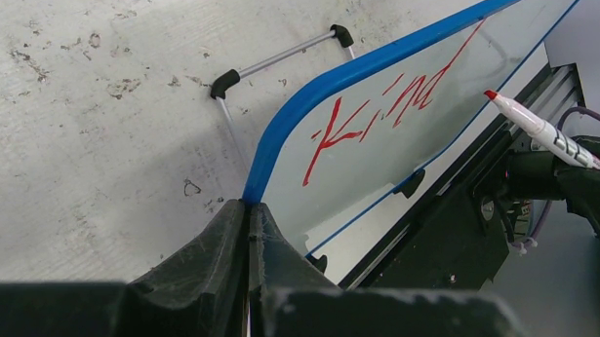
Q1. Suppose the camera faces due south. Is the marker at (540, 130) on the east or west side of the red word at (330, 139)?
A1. west

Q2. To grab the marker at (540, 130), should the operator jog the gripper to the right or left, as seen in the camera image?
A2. right

